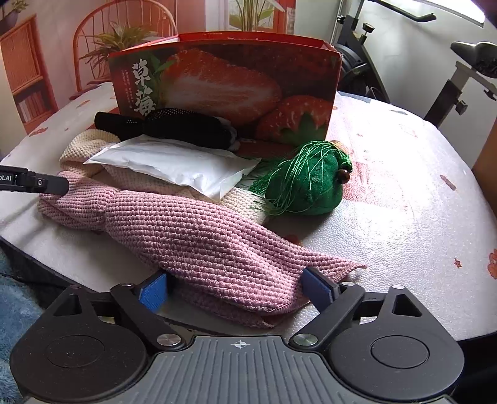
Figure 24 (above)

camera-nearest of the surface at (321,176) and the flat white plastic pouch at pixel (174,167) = the surface at (321,176)
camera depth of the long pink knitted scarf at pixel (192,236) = 12.7 cm
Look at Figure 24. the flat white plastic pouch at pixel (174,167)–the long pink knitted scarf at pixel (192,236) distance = 9.9 cm
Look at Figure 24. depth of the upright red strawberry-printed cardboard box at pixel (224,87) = 24.5 cm
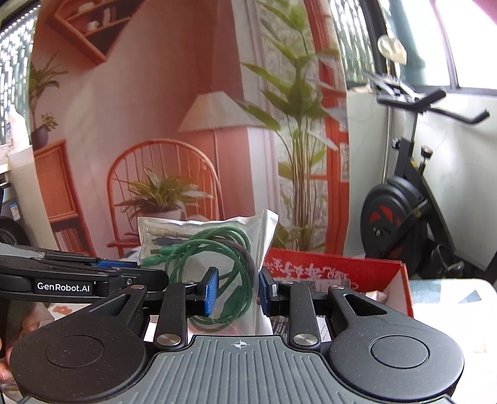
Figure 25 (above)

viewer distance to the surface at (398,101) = 52.9 cm
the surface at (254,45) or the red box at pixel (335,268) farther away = the surface at (254,45)
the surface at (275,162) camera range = 78.2 cm
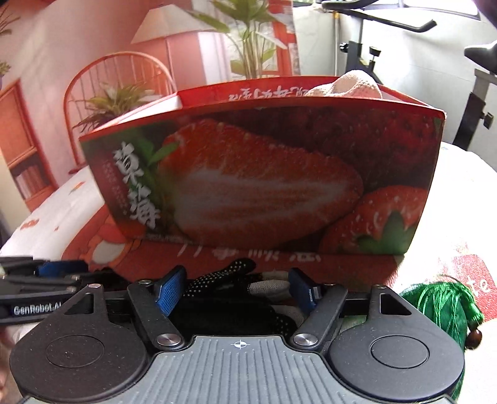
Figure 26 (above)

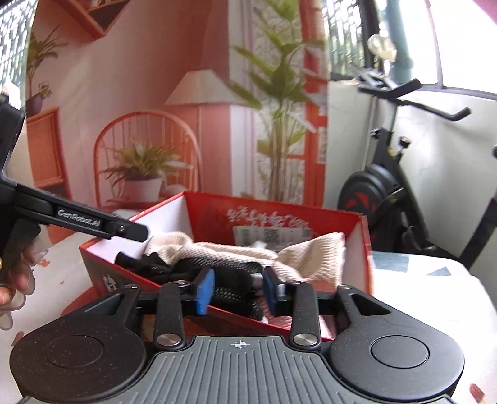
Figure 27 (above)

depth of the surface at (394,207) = 79.7 cm
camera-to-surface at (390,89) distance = 51.9 cm
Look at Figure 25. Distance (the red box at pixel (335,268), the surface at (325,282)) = 2.8 cm
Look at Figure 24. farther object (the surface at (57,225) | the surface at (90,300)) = the surface at (57,225)
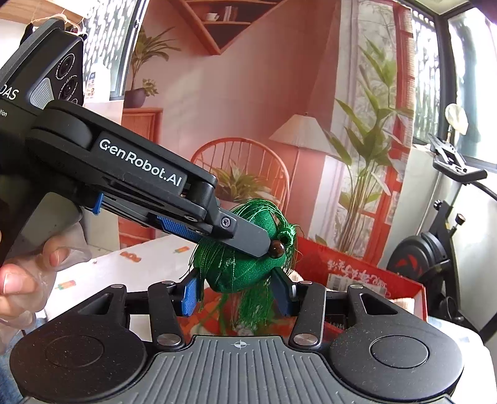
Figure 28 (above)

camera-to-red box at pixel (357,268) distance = 41.3 cm
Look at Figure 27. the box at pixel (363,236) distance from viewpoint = 25.0 cm
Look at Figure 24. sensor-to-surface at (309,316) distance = 13.7 cm
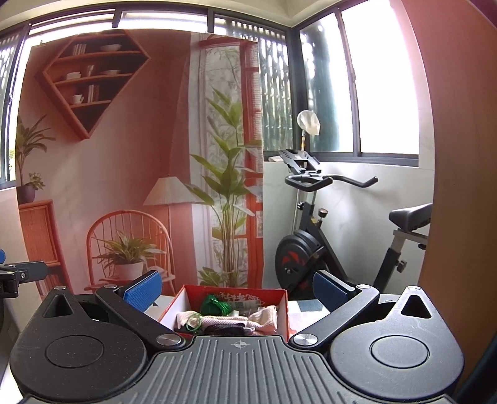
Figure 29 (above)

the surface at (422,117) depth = 81.3 cm
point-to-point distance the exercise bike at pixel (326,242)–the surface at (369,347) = 125.4 cm
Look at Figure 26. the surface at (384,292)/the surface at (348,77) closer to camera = the surface at (384,292)
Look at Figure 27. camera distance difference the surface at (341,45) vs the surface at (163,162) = 38.6 cm
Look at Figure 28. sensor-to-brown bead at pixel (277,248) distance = 13.1 cm
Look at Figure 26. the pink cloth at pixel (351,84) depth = 17.3 cm
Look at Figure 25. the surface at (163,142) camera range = 71.7 cm
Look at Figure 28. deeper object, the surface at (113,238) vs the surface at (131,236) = the surface at (113,238)
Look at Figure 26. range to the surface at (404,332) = 5.1 cm
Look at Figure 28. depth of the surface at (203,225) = 10.1 cm
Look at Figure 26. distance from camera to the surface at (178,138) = 15.7 cm
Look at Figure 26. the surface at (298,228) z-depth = 18.1 cm
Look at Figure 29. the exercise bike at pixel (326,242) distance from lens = 121.3 cm
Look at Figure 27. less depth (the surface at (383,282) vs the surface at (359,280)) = the surface at (359,280)
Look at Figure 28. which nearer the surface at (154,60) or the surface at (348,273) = the surface at (348,273)
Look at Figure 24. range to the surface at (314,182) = 16.3 cm
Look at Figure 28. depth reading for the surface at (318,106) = 77.3 cm
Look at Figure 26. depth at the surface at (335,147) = 13.3 cm
